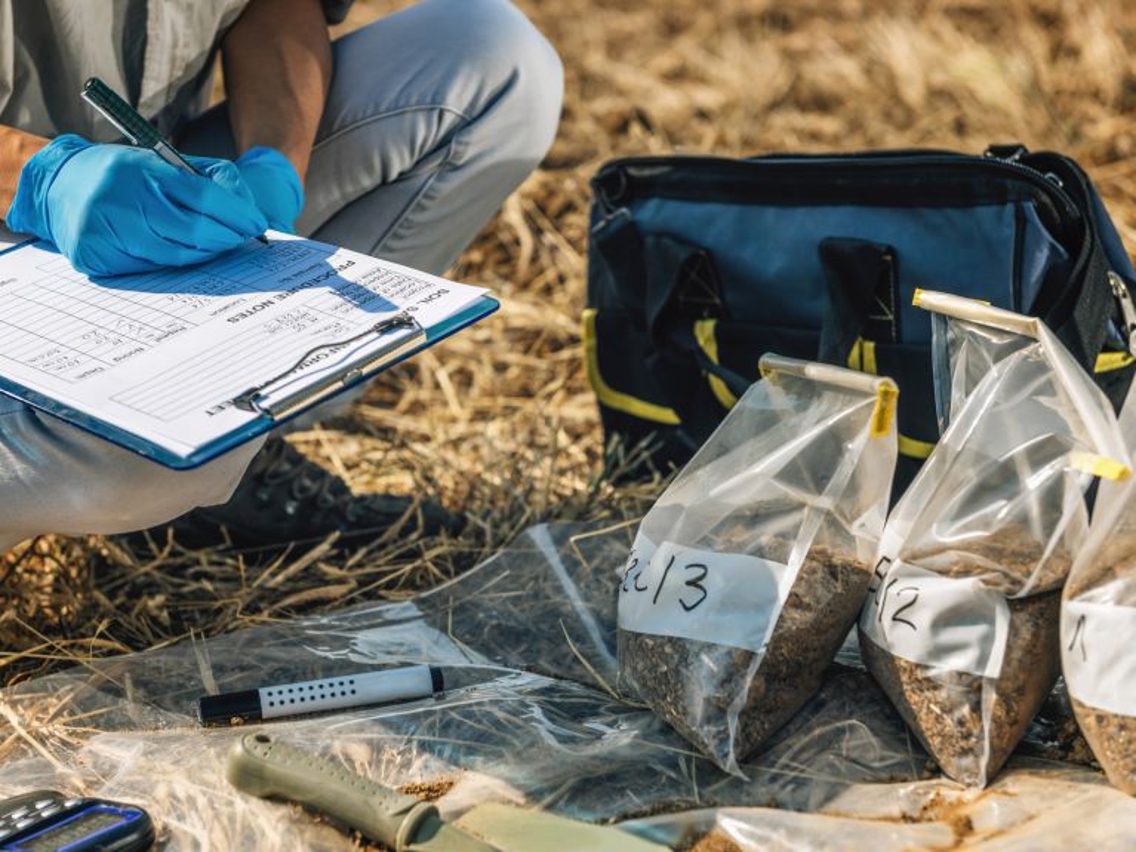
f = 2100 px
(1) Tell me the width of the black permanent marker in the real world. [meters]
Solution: about 0.02 m
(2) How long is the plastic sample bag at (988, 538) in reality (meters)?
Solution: about 0.25 m
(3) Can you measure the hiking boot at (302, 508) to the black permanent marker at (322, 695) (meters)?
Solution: about 0.30 m
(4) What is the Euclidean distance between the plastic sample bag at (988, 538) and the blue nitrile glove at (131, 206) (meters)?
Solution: about 0.53 m
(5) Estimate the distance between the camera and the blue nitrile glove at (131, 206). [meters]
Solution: about 1.22 m
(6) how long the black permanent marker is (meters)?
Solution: about 0.15 m
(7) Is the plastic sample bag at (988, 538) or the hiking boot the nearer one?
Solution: the plastic sample bag
